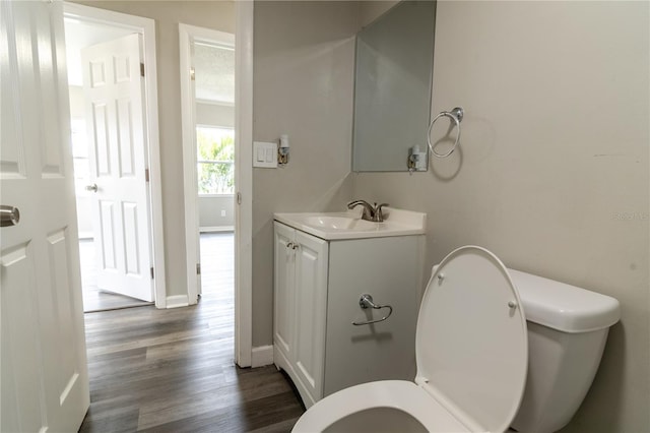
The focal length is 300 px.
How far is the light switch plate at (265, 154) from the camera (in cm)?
162.8
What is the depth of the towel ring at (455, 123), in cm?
119.4
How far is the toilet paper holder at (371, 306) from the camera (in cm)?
125.5
